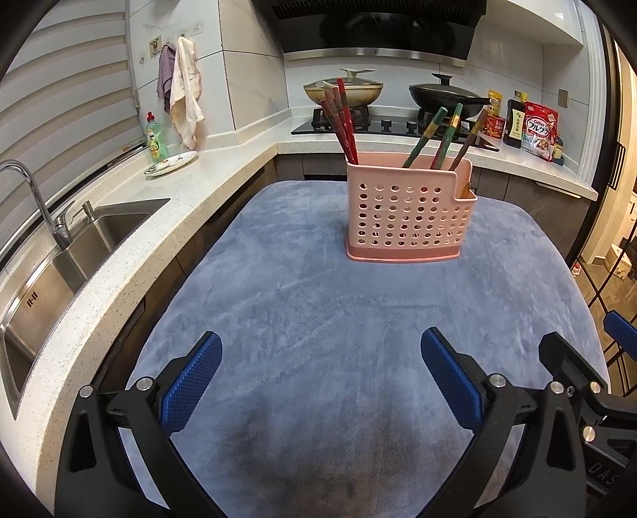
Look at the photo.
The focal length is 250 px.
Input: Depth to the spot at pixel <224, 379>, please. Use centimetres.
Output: 22.9cm.
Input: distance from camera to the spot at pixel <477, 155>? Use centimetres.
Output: 59.6cm.
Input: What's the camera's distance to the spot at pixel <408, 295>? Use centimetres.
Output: 30.6cm.
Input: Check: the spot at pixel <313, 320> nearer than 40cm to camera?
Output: Yes.
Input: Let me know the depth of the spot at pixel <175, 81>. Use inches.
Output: 21.9in.
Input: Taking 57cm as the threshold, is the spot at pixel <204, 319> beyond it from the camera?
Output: No.
